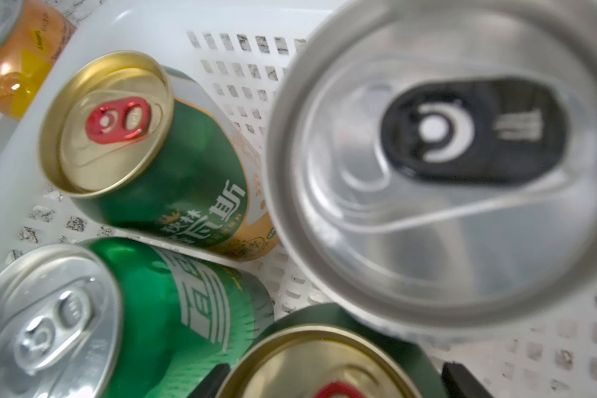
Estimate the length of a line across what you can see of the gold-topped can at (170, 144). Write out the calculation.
True span ≈ 5.9 cm
Edges: (145, 234), (190, 78)
Span in the image = √((190 − 145)² + (234 − 78)²) = 162 px
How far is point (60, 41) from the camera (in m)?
0.155
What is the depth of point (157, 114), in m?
0.099
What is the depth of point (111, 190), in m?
0.094
